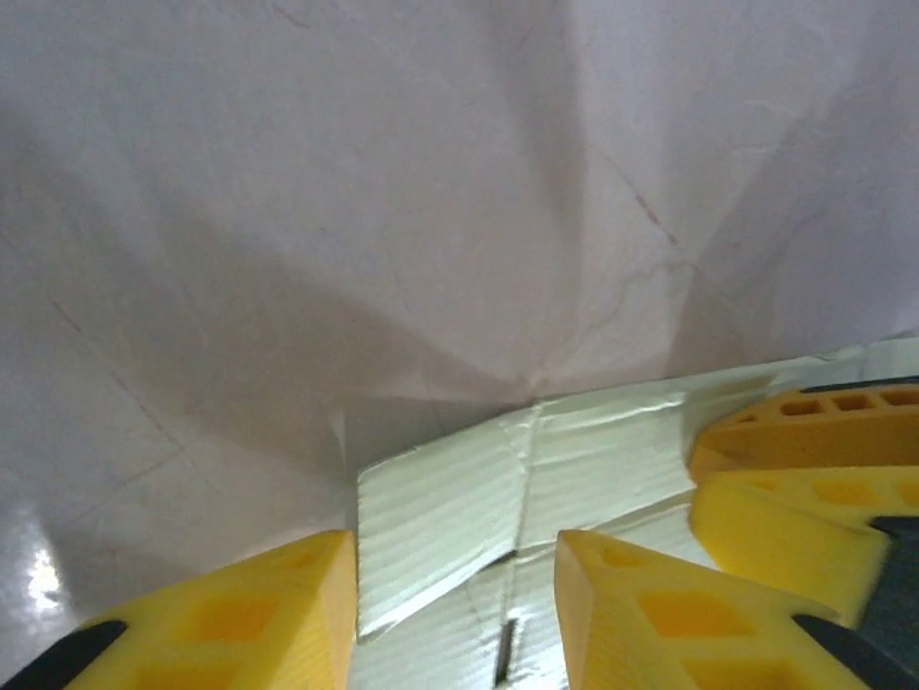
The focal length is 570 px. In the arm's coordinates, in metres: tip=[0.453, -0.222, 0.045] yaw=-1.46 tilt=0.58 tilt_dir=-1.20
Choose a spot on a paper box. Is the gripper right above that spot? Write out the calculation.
Paper box: pixel (460, 496)
Going straight down, the gripper lands at: (406, 508)
Offset right in the image ≈ 0.013 m
Offset up in the image ≈ -0.002 m
Image right, in the arm's axes = (cos(yaw), sin(yaw)) = (cos(-1.46), sin(-1.46)) = (0.111, -0.994)
Image up, in the arm's axes = (-sin(yaw), cos(yaw)) = (0.994, 0.111)
Move = offset right · image right + offset up · image up = 0.013 · (0.111, -0.994) + (-0.002) · (0.994, 0.111) = (-0.001, -0.013) m
New position = tip + move = (0.453, -0.222) + (-0.001, -0.013) = (0.452, -0.235) m
Length of the move = √((-0.001)² + (-0.013)²) = 0.013 m
Lined up (within 0.02 m)? 0.013 < 0.02, so yes
